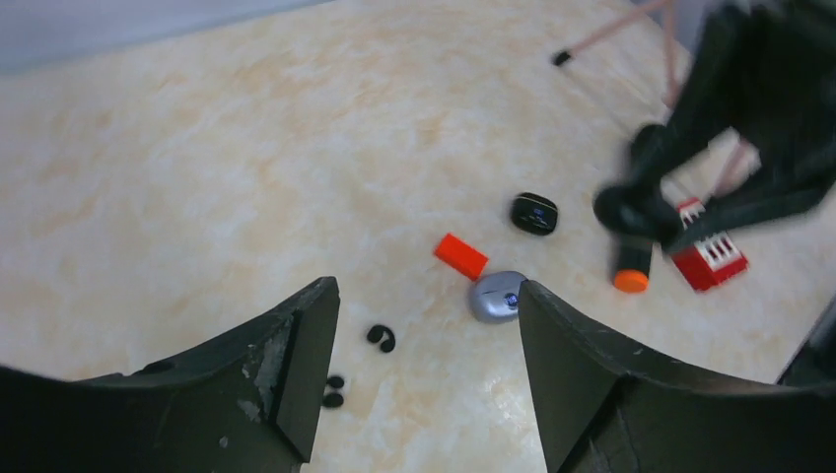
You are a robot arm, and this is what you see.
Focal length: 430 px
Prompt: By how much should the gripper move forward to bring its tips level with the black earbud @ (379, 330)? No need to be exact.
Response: 0.10 meters in the pointing direction.

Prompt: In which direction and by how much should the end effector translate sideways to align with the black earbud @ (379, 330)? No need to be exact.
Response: 0.04 meters to the left, more or less.

